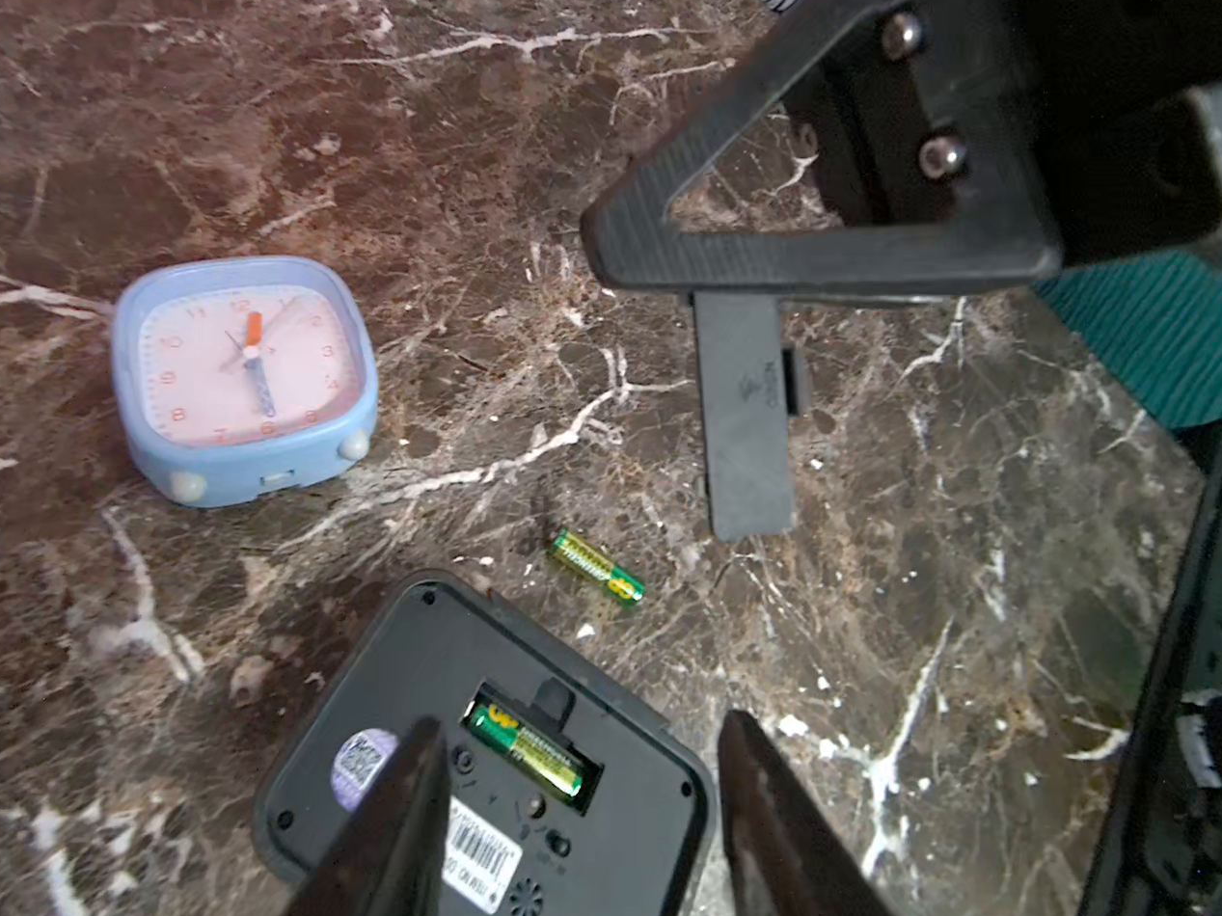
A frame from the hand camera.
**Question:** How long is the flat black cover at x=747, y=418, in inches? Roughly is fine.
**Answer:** 2 inches

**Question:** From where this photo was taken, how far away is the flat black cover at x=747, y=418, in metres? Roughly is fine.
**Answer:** 0.13 metres

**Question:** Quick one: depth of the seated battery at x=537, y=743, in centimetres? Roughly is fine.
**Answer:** 24 centimetres

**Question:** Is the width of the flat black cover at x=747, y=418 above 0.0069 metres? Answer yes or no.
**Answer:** yes

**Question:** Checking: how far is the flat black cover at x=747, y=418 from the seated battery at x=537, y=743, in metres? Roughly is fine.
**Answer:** 0.17 metres

